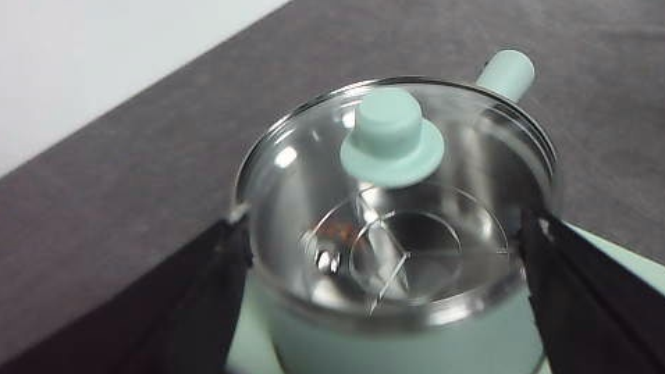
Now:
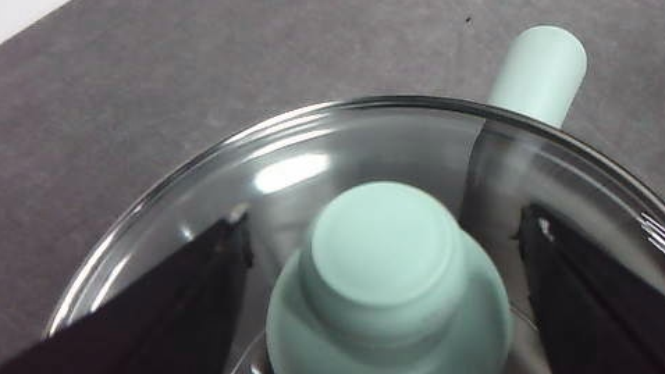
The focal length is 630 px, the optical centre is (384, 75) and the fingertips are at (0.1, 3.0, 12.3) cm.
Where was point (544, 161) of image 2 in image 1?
[490, 112]
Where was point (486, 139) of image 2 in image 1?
[459, 101]
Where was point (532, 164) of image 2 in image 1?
[483, 113]
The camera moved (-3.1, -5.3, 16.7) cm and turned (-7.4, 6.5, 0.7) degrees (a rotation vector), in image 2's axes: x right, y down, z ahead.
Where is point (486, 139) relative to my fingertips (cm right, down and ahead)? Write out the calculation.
Match in image 1: (459, 101)
Lens distortion: small
Without the rotation = (459, 101) rotated by (7.4, -6.5, -0.7) degrees = (387, 19)
Disparity in y = 19 - 139 = -120 px
Pixels from centre = 19 - 75 = -56 px
Depth = (focal length * move down - pixels from centre * move ahead) / disparity = (630 * (-5.3) - (-56) * 16.7) / (-120) = (-3339 - (-935.2)) / (-120) = -2403.8 / (-120) = 20.0 cm
Right of the camera = (x - centre x) * depth / focal length = (486 - 384) * 20.0 / 630 = 3.2 cm
Down from the camera = (y - centre y) * depth / focal length = (139 - 75) * 20.0 / 630 = 2.0 cm
Offset = (right, down, depth) - fingertips = (3.2, 2.0, 20.0) - (0.1, 3.0, 12.3) = (3.1, -1.0, 7.7) cm
Between the fingers? no
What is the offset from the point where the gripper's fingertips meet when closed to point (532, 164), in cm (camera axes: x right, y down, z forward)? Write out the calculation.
Match in image 1: (483, 113)
Lens distortion: small
Without the rotation = (483, 113) rotated by (7.4, -6.5, -0.7) degrees = (411, 31)
Disparity in y = 31 - 164 = -133 px
Pixels from centre = 31 - 75 = -44 px
Depth = (focal length * move down - pixels from centre * move ahead) / disparity = (630 * (-5.3) - (-44) * 16.7) / (-133) = (-3339 - (-734.8)) / (-133) = -2604.2 / (-133) = 19.6 cm
Right of the camera = (x - centre x) * depth / focal length = (532 - 384) * 19.6 / 630 = 4.6 cm
Down from the camera = (y - centre y) * depth / focal length = (164 - 75) * 19.6 / 630 = 2.8 cm
Offset = (right, down, depth) - fingertips = (4.6, 2.8, 19.6) - (0.1, 3.0, 12.3) = (4.5, -0.2, 7.3) cm
Between the fingers? no
